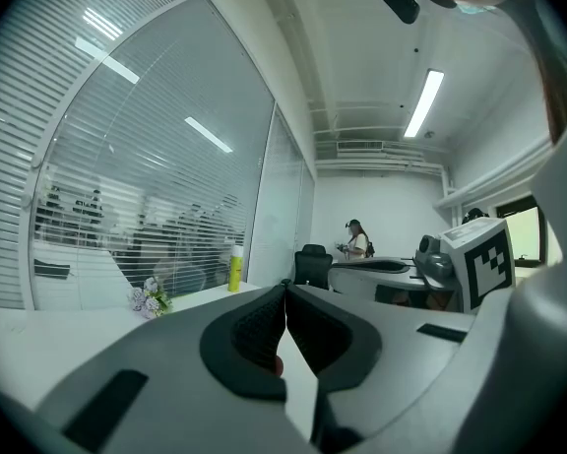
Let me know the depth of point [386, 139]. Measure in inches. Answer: 99.3 inches
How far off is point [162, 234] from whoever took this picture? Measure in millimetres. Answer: 475 millimetres
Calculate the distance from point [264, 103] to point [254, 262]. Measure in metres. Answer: 1.295 metres
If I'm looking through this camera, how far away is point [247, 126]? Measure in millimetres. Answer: 858 millimetres
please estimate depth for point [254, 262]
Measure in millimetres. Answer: 1104 millimetres
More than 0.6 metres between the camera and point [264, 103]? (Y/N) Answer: Y
